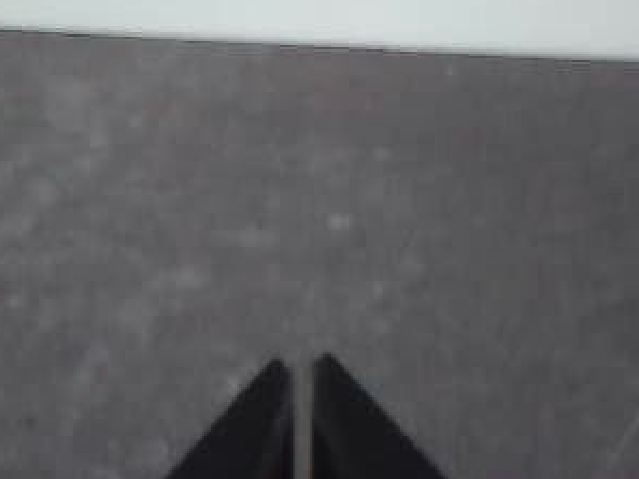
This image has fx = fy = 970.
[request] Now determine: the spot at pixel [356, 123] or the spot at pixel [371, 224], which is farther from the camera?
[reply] spot at pixel [356, 123]
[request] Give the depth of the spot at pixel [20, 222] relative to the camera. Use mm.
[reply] 485
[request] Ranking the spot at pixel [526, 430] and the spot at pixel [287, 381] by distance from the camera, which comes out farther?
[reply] spot at pixel [526, 430]
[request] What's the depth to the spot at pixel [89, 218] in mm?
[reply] 492
